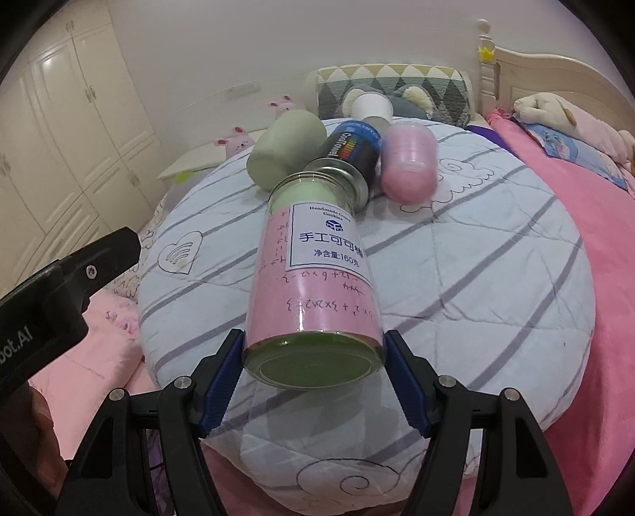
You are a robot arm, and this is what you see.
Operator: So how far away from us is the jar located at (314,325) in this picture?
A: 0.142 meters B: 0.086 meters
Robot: B
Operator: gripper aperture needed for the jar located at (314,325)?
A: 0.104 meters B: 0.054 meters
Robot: B
